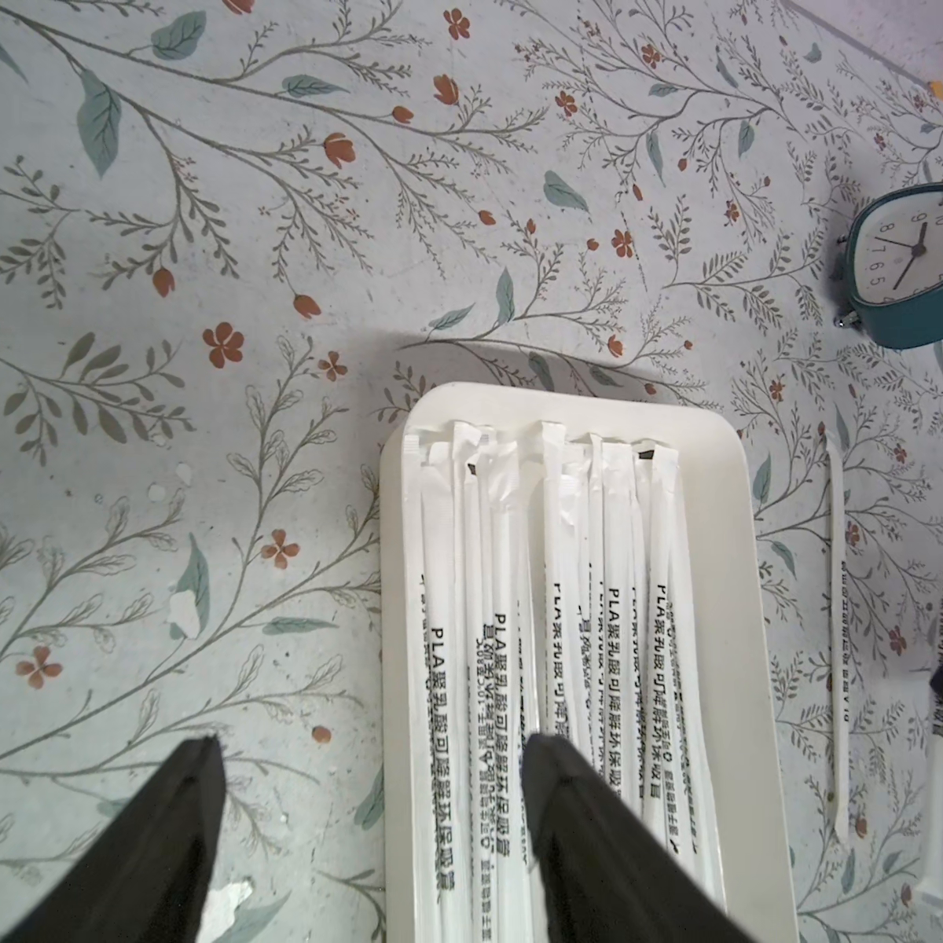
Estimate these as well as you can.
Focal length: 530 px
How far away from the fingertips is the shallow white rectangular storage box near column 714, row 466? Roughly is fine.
24 centimetres

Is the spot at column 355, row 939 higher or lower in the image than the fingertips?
lower

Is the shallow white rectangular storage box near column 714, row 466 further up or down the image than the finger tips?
up

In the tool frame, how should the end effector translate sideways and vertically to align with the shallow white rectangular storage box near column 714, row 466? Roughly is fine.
right 16 centimetres and down 3 centimetres

